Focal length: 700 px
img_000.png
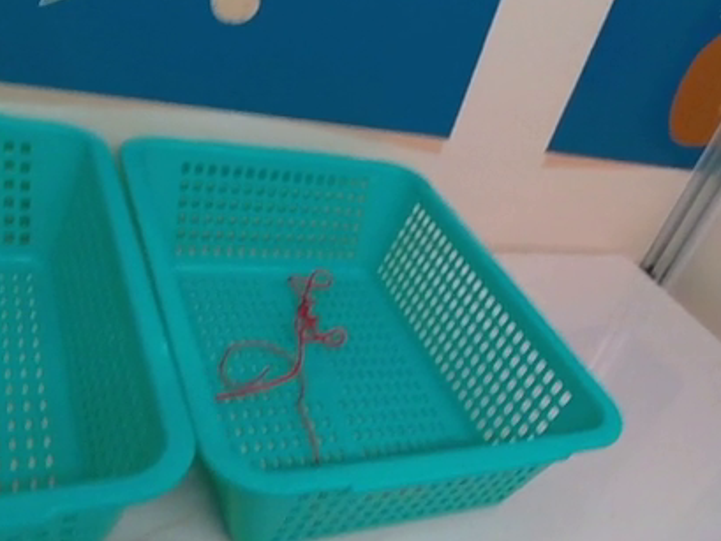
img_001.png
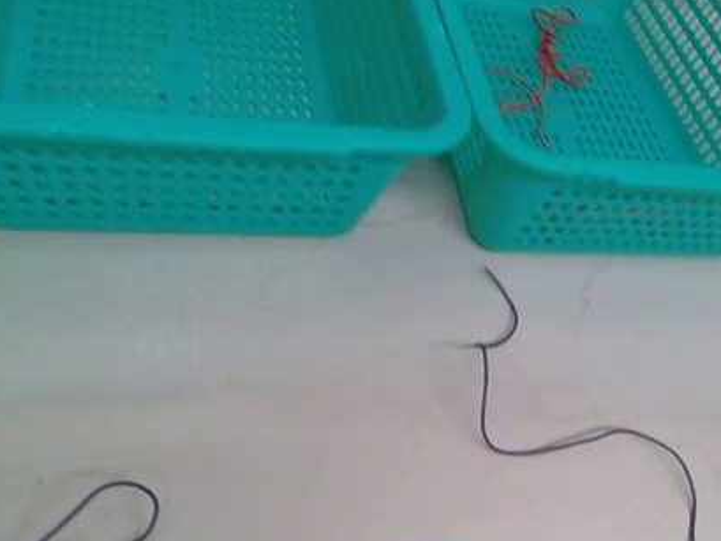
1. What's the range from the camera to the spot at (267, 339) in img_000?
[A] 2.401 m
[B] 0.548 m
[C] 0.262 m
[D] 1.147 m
B
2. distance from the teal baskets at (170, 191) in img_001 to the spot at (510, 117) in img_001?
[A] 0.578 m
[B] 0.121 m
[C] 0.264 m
C
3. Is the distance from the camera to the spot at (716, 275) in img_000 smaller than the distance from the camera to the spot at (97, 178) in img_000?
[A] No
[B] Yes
A
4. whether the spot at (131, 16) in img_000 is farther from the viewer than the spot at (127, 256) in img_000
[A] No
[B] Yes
B
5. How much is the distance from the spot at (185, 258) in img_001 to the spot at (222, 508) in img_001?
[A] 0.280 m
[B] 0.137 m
B
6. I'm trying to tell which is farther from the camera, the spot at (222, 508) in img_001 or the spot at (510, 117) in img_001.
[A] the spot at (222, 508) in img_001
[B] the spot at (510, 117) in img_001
B
